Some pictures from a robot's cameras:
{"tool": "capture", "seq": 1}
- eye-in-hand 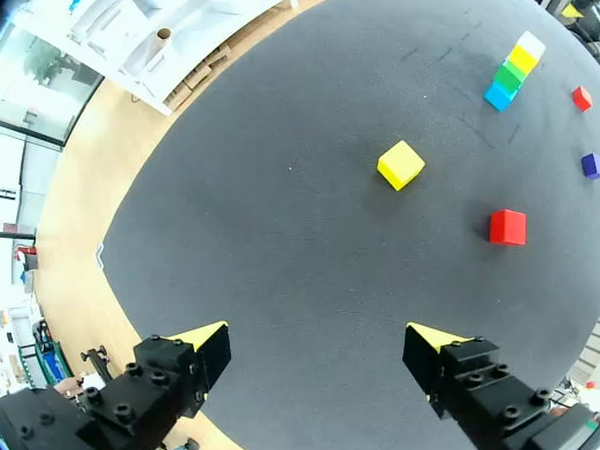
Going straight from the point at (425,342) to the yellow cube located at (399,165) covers 6.1in.
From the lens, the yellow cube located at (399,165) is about 7.6in away.
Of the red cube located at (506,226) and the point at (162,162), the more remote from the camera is the point at (162,162).
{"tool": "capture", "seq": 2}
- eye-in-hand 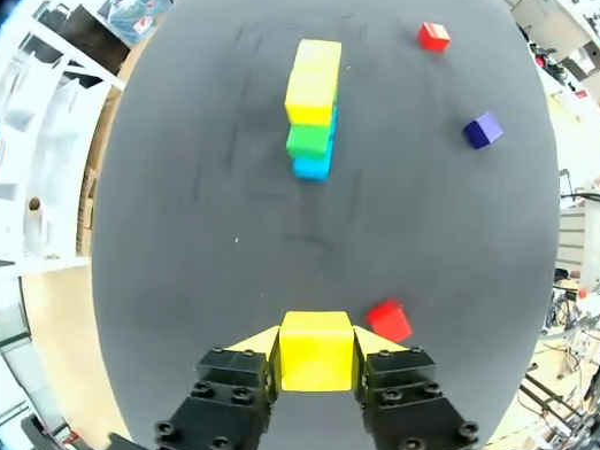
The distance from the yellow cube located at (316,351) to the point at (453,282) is 7.6in.
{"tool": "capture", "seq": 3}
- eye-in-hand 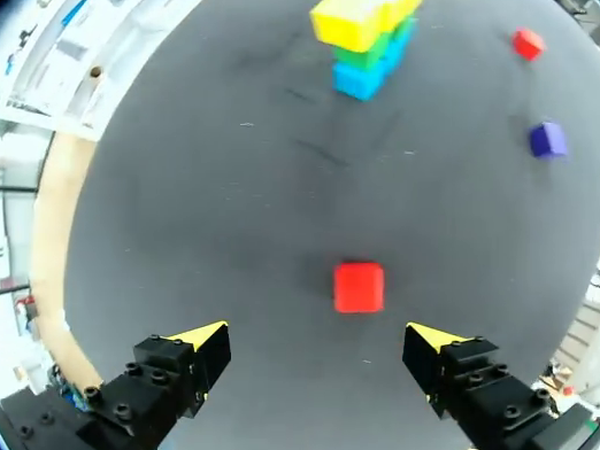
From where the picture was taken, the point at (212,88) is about 8.4in away.
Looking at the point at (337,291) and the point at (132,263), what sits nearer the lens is the point at (337,291).
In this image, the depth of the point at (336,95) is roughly 7.4in.
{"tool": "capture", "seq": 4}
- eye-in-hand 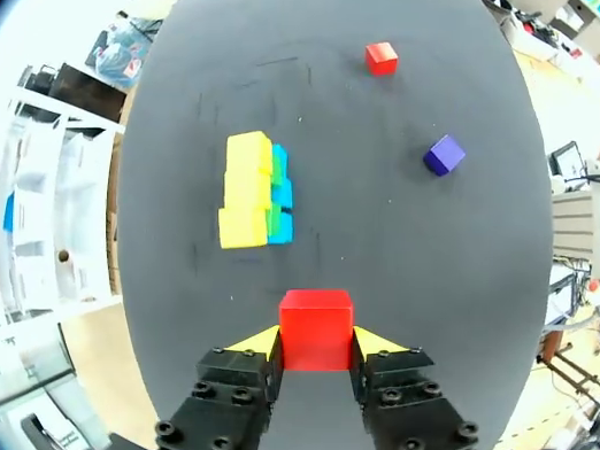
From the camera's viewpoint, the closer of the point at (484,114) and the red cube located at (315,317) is the red cube located at (315,317).
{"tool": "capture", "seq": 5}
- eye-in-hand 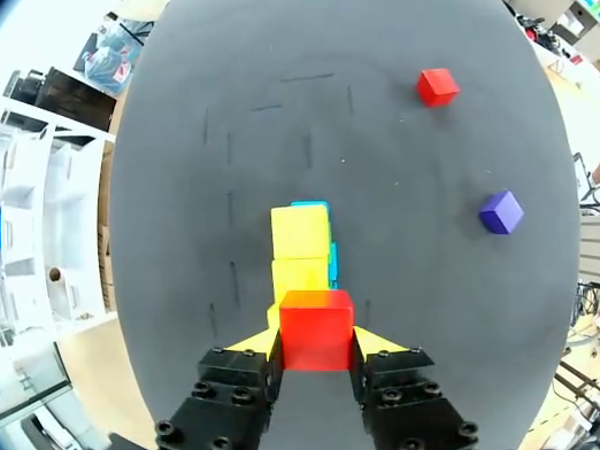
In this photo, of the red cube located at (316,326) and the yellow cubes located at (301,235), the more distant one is the yellow cubes.
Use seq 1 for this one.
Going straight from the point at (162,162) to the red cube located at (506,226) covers 16.2in.
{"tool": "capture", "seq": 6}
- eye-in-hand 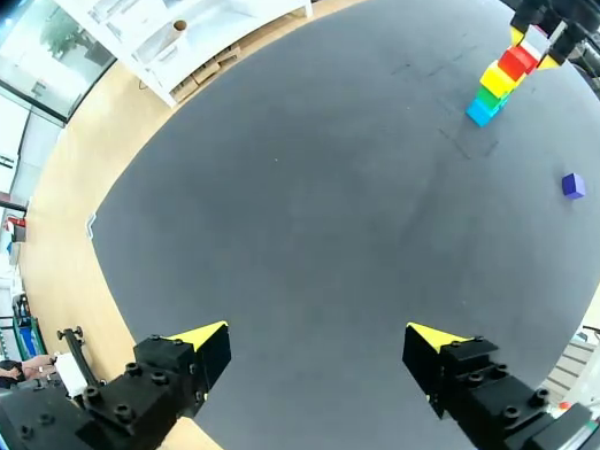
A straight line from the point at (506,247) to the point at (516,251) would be 0.8in long.
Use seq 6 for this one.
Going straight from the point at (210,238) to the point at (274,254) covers 3.2in.
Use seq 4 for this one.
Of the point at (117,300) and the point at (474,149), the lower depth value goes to the point at (474,149).
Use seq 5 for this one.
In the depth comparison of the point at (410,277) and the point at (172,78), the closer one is the point at (410,277).
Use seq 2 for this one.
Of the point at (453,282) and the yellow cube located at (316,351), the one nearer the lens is the yellow cube located at (316,351).
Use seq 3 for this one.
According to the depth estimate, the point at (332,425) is 7.3in from the camera.
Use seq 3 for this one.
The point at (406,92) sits 6.9in from the camera.
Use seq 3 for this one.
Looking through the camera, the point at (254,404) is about 8.0in away.
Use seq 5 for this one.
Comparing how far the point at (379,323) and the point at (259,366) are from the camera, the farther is the point at (379,323).
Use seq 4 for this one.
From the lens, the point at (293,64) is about 10.9in away.
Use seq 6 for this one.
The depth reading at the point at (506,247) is 8.1in.
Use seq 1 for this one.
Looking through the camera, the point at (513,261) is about 7.1in away.
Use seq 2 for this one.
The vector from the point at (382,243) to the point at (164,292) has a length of 9.6in.
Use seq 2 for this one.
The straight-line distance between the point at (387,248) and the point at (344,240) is 1.7in.
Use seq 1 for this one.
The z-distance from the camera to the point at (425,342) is 3.1in.
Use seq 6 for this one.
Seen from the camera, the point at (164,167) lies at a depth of 11.9in.
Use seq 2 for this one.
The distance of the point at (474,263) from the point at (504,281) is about 2.3in.
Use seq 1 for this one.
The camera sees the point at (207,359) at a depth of 3.3in.
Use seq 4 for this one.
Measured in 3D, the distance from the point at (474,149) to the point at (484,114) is 2.4in.
